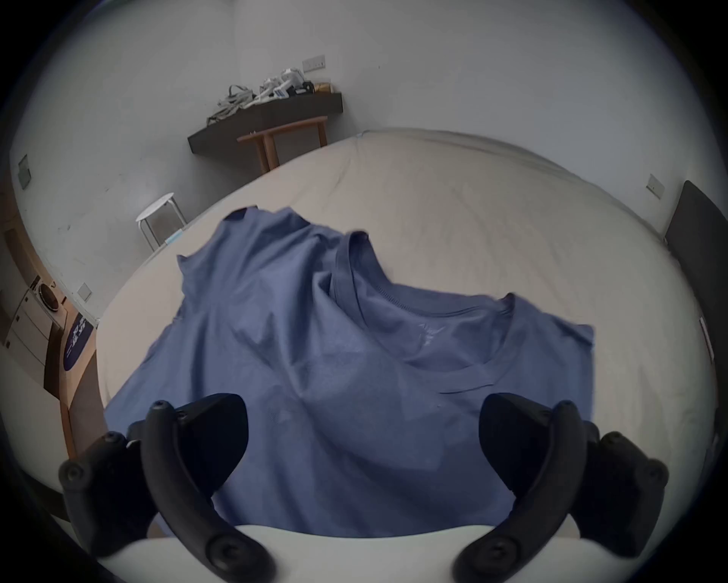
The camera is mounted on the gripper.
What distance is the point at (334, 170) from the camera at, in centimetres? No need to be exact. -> About 47 centimetres
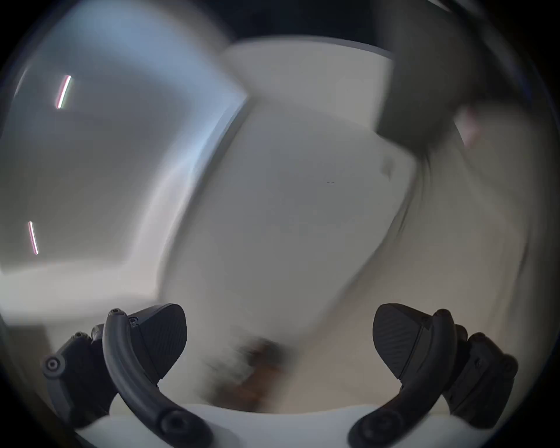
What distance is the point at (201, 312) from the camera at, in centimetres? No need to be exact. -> About 173 centimetres
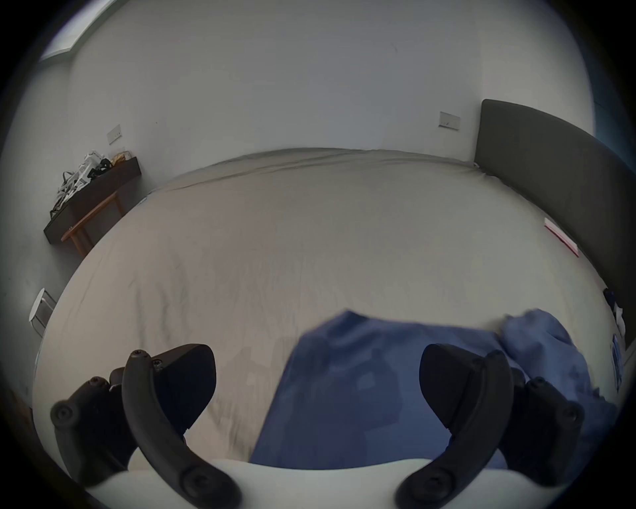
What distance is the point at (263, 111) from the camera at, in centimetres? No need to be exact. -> About 75 centimetres
